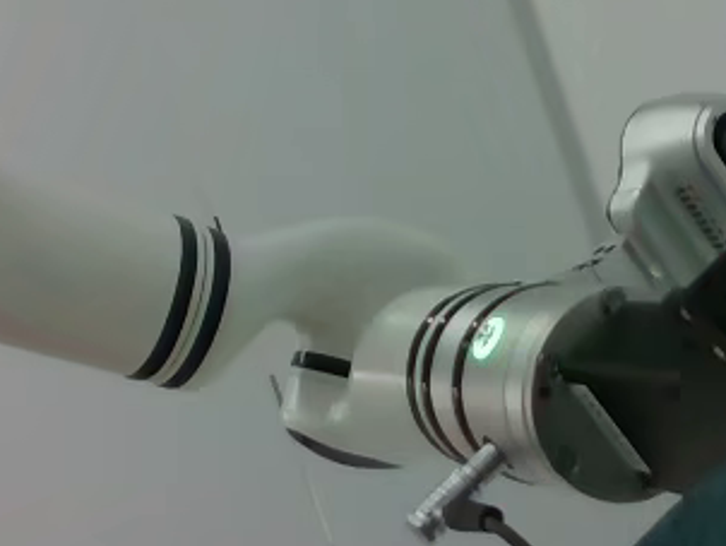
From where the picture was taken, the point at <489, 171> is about 57.3 in away.
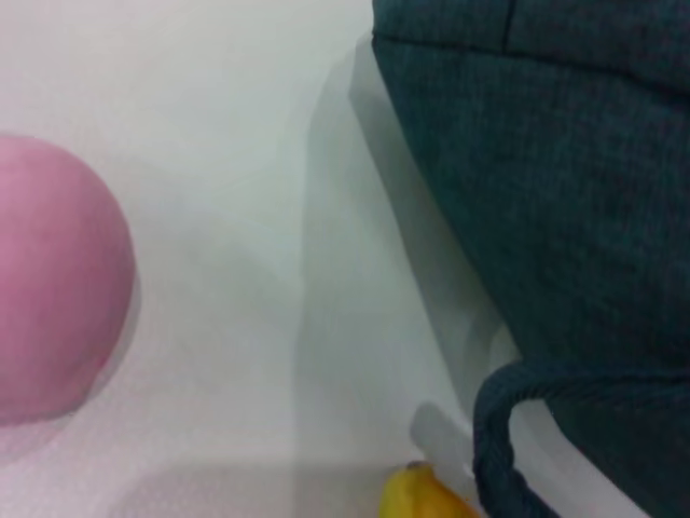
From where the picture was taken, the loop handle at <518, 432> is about 10.2 in away.
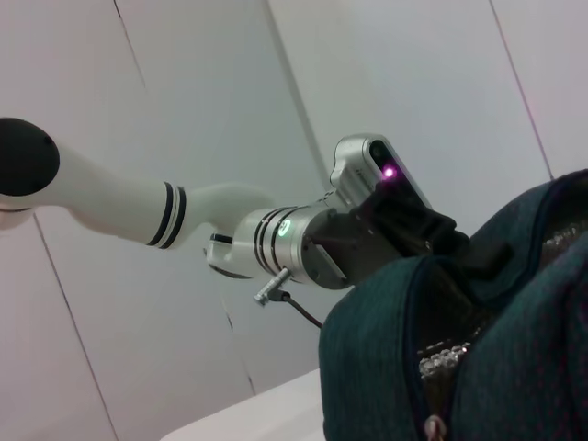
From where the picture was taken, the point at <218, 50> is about 57.0 in away.
